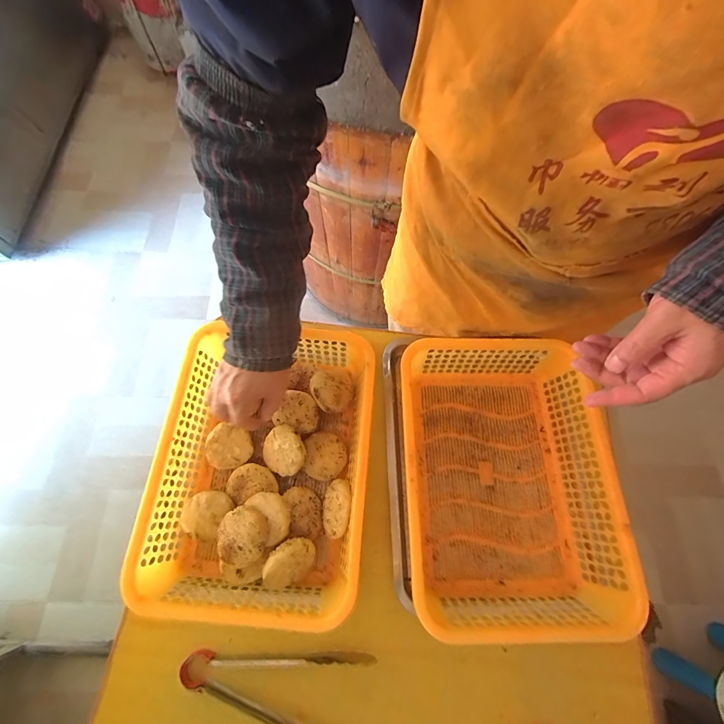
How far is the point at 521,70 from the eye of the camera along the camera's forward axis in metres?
0.179

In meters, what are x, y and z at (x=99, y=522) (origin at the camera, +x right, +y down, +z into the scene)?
(-0.844, 0.517, 1.123)

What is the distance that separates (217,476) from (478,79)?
1.722ft

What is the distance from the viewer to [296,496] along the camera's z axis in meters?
0.476

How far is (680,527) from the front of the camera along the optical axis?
125.9cm

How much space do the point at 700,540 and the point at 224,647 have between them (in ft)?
5.228

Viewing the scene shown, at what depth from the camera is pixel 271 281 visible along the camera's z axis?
0.373m

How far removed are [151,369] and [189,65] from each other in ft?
3.781

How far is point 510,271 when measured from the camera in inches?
16.25

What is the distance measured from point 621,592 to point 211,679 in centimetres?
49.6

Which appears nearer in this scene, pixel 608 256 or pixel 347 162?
pixel 608 256

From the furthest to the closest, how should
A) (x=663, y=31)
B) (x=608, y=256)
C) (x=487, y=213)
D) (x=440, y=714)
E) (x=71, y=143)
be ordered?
(x=71, y=143) > (x=440, y=714) > (x=487, y=213) > (x=608, y=256) > (x=663, y=31)

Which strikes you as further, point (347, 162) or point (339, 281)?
point (339, 281)

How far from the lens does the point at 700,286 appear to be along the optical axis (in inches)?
9.80

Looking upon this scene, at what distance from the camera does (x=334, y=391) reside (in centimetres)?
50.4

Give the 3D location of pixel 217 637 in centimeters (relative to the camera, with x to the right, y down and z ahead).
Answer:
(-18.3, 34.8, 44.2)

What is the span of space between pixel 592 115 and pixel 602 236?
133 millimetres

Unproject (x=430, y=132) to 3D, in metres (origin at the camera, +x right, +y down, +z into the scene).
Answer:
(0.049, -0.164, 0.250)

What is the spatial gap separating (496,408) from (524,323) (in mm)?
139

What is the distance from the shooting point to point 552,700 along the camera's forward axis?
0.421 metres

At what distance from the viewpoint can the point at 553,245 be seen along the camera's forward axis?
311 millimetres

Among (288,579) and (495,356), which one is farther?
(495,356)

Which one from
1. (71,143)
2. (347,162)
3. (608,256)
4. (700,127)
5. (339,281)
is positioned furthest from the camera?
(71,143)
